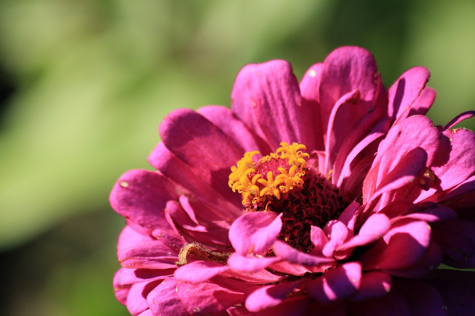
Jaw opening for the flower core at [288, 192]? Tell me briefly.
Roughly 0.8 inches.
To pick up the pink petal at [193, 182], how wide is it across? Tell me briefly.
roughly 0.5 inches
